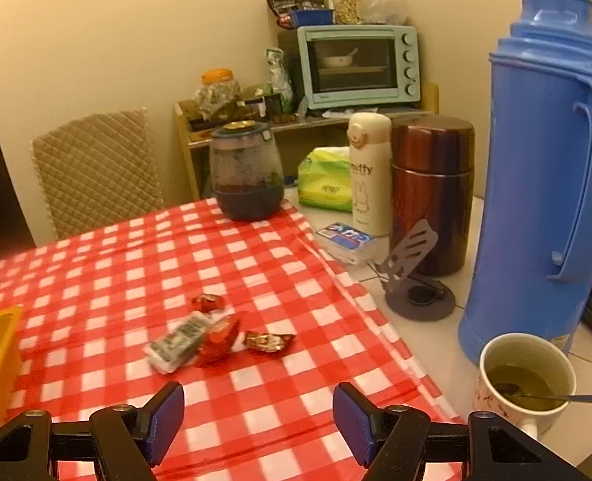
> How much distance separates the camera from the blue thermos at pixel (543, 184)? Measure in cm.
25.7
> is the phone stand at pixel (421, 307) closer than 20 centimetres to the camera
No.
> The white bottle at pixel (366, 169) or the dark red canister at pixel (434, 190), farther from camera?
white bottle
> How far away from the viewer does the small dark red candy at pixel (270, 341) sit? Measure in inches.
15.8
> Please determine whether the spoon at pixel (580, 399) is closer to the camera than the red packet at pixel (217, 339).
Yes.
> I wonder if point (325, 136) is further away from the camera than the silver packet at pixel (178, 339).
Yes.
